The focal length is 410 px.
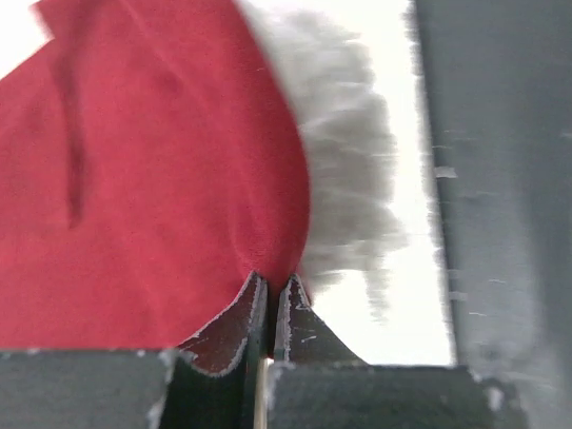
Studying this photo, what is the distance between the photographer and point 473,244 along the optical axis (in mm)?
203

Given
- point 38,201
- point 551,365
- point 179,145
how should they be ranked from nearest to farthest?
1. point 551,365
2. point 179,145
3. point 38,201

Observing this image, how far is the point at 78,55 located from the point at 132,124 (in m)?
0.068

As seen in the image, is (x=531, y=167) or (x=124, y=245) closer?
(x=531, y=167)

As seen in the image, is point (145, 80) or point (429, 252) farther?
point (145, 80)

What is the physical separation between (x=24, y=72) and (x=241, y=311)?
0.290 m

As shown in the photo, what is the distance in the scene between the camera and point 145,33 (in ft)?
0.850

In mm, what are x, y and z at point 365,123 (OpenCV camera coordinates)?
(43, -49, 226)

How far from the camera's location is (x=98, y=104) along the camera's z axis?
0.278m

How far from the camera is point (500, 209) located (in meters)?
0.199

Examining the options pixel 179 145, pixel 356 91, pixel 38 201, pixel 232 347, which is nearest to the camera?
pixel 232 347

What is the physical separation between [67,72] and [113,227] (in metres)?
0.112

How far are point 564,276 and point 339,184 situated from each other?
118 mm

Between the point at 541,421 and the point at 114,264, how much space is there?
25.6 cm

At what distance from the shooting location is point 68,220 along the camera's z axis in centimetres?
28.2

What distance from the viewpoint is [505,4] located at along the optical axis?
0.201 meters

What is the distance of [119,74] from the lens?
0.891 ft

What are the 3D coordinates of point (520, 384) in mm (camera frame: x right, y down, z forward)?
(114, 83, 193)

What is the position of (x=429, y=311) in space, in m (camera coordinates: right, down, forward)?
(0.075, 0.051, 0.211)

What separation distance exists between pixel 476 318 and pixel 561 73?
123 mm

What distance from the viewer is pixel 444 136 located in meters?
0.210

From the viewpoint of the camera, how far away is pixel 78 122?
0.929 ft

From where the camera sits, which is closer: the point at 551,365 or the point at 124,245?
the point at 551,365
